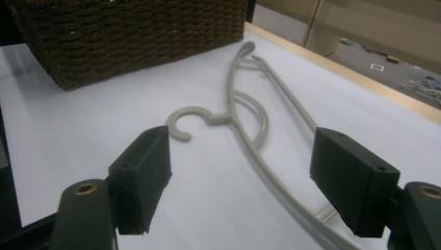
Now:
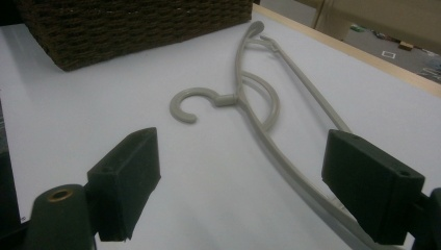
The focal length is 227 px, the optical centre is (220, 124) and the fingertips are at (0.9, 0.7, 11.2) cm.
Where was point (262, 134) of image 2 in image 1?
[252, 151]
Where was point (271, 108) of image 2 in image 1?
[261, 126]
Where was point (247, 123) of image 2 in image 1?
[238, 141]
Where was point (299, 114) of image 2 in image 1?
[287, 131]
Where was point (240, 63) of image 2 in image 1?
[232, 82]
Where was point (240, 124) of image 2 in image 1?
[232, 142]
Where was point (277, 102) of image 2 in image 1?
[266, 120]
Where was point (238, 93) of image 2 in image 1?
[230, 112]
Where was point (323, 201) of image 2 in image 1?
[308, 215]
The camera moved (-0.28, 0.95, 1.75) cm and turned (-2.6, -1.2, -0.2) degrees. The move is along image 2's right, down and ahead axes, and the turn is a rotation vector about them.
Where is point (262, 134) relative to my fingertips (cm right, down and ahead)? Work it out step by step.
Same point in image 1: (252, 151)
Lens distortion: small
Without the rotation = (252, 151) rotated by (2.6, 1.2, 0.2) degrees = (257, 141)
Parallax in y = 141 - 134 = 7 px, too small to triangulate
Estimated depth ~ 24.8 cm
Right of the camera = (x - centre x) * depth / focal length = (262 - 220) * 24.8 / 227 = 4.6 cm
Down from the camera = (y - centre y) * depth / focal length = (134 - 124) * 24.8 / 227 = 1.1 cm
Offset = (right, down, depth) - fingertips = (4.6, 1.1, 24.8) - (0.9, 0.7, 11.2) = (3.7, 0.4, 13.6) cm
Between the fingers? no
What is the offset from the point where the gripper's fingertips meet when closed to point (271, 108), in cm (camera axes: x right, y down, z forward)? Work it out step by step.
Same point in image 1: (261, 126)
Lens distortion: small
Without the rotation = (261, 126) rotated by (2.6, 1.2, 0.2) degrees = (266, 116)
Parallax in y = 116 - 108 = 8 px, too small to triangulate
Estimated depth ~ 28.1 cm
Right of the camera = (x - centre x) * depth / focal length = (271 - 220) * 28.1 / 227 = 6.3 cm
Down from the camera = (y - centre y) * depth / focal length = (108 - 124) * 28.1 / 227 = -2.0 cm
Offset = (right, down, depth) - fingertips = (6.3, -2.0, 28.1) - (0.9, 0.7, 11.2) = (5.4, -2.7, 16.9) cm
Between the fingers? no
